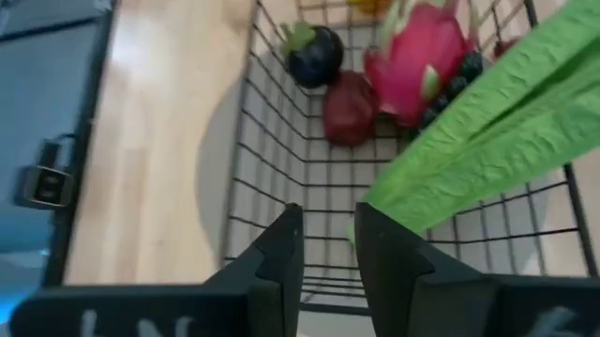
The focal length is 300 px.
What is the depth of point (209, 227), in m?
0.345
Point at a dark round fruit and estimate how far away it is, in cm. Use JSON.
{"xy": [313, 62], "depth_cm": 28.1}
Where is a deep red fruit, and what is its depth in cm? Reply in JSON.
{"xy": [351, 103], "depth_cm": 29.3}
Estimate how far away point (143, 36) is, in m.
0.470
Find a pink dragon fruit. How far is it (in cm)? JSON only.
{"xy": [413, 61], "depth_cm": 25.1}
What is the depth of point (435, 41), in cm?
24.5
